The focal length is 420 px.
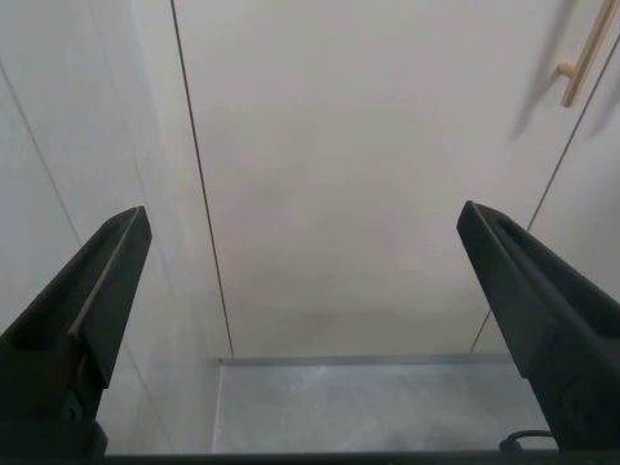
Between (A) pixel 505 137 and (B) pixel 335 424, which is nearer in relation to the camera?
(A) pixel 505 137

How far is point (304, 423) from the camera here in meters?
0.76

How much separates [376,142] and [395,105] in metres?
0.05

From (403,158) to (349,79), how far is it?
0.382ft

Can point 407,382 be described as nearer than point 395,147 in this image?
No

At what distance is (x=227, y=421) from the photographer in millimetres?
740

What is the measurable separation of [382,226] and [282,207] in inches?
5.38

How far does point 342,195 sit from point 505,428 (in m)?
0.55

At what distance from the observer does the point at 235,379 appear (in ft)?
2.62

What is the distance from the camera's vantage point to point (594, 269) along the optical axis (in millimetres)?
650

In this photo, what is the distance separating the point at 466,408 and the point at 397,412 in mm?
129

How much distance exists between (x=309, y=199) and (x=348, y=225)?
0.07 meters

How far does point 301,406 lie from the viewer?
77.8 centimetres

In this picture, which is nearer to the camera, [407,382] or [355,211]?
[355,211]

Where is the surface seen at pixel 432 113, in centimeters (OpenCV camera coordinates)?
(12.9, -12.7, 46.3)

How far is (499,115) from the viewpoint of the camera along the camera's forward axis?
0.47 meters

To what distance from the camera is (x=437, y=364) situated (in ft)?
2.84

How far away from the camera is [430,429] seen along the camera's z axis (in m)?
0.76

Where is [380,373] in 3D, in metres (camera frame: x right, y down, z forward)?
(0.137, 0.280, 0.840)

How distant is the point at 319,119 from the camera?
0.46m

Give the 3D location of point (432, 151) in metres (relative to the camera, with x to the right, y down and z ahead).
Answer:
(0.138, -0.092, 0.494)
